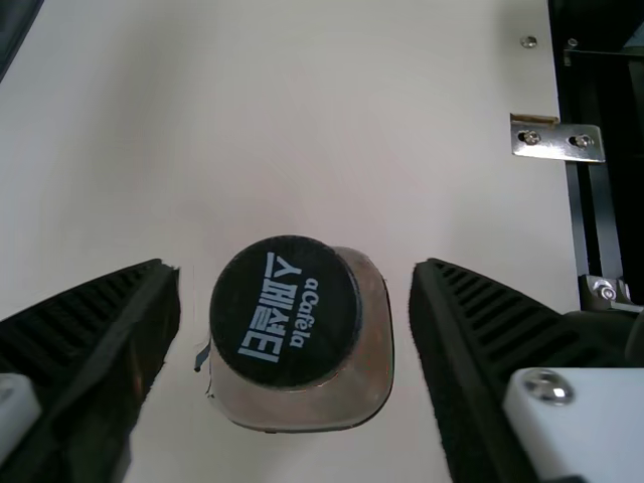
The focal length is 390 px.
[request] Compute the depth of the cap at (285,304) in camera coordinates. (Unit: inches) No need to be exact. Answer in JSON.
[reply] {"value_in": 4}
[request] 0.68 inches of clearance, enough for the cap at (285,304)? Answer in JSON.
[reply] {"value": false}
